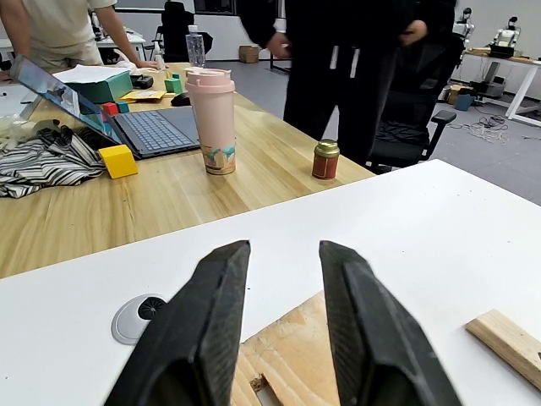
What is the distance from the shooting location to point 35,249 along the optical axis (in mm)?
359

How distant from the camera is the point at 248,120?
825 mm

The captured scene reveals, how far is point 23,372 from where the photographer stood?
22.6 centimetres

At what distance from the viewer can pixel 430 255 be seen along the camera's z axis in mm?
366

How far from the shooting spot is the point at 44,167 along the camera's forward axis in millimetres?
493

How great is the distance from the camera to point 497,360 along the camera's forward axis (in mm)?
250

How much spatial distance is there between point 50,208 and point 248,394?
452mm

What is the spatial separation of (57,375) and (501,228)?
61.1 centimetres

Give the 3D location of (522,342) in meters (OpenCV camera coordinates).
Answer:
(0.236, 0.117, 0.242)

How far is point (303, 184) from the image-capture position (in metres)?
0.529

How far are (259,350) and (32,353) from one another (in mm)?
216

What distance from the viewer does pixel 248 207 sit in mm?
460

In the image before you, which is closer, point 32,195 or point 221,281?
point 221,281

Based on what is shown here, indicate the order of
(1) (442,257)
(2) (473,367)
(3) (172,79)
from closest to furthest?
(2) (473,367)
(1) (442,257)
(3) (172,79)

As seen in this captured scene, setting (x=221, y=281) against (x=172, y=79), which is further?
(x=172, y=79)

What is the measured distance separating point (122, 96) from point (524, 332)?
121.1 cm

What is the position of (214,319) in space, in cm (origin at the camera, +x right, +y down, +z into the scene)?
(-1.5, 2.3, 5.9)

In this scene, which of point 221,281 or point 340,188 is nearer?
point 221,281

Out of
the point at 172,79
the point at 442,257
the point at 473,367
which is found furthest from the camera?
the point at 172,79

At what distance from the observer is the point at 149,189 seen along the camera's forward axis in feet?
1.615

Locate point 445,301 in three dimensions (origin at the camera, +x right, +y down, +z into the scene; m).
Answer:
(0.198, 0.094, 0.305)

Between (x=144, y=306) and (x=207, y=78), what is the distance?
377 mm

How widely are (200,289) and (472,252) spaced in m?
0.434
